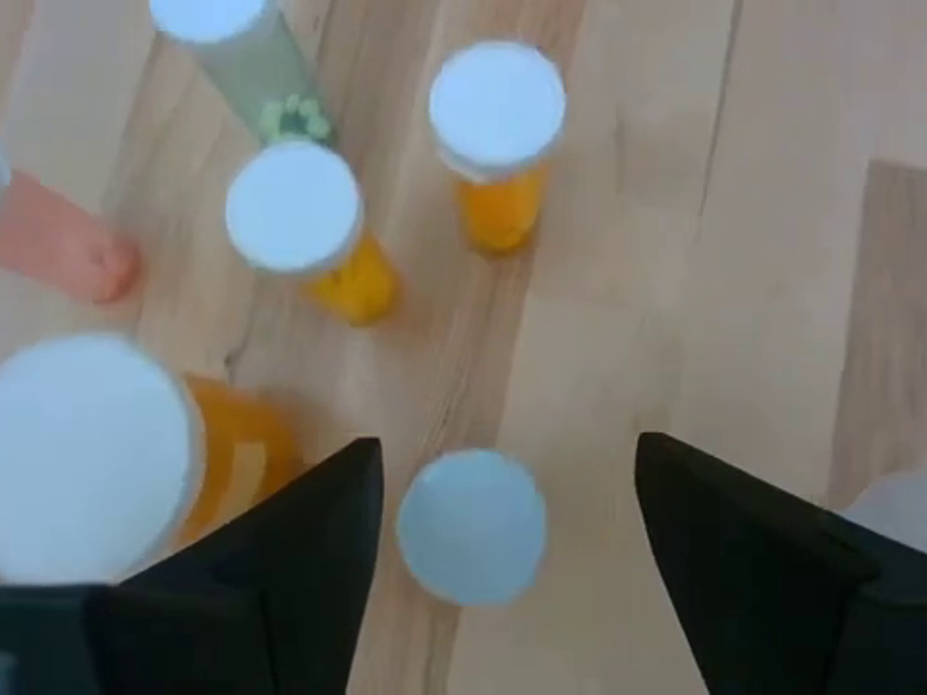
Q: Sweeping your eyes right to left across the picture, which one do you see second, the small white-capped bottle at 495,93 or the white round cap at 80,444?
A: the white round cap
Q: To slide the small white-capped bottle at 495,93 toward the white round cap at 80,444, which way should I push it, right or left, from the camera's view?
A: left
